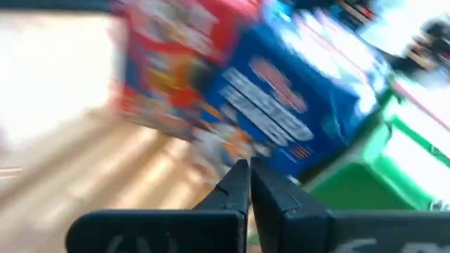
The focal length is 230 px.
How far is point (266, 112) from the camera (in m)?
0.126
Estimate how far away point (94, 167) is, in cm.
16.3
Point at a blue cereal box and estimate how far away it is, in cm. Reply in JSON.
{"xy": [290, 102], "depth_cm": 11.7}
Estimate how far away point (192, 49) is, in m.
0.132
